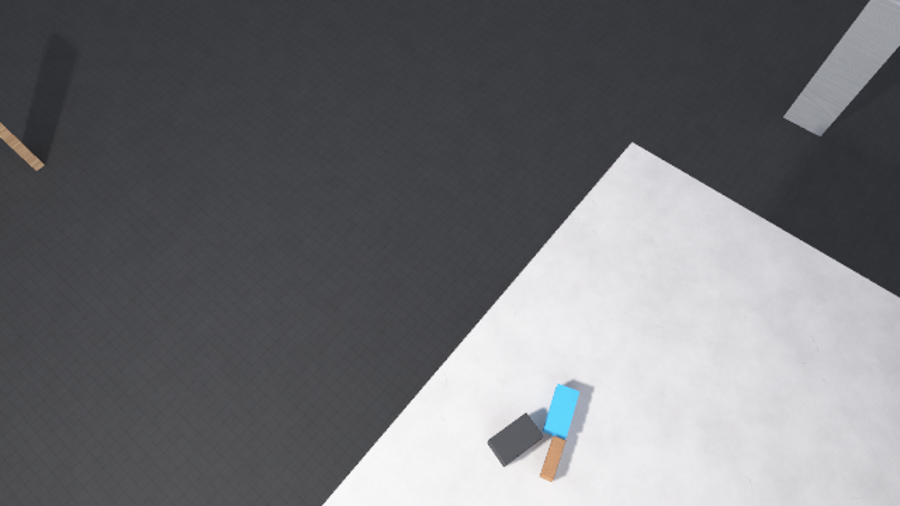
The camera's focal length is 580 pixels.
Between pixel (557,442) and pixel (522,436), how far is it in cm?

4.5 centimetres

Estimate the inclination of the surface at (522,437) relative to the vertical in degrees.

89°

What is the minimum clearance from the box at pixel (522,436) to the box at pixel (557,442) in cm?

1.2 centimetres

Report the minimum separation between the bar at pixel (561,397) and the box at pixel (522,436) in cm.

0.7 centimetres

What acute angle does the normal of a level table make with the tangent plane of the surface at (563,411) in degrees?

90°

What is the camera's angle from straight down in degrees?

28°

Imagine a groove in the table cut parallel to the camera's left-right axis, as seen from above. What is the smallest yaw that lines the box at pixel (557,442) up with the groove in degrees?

67°

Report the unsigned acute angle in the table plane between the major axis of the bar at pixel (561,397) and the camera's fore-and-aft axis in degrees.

22°

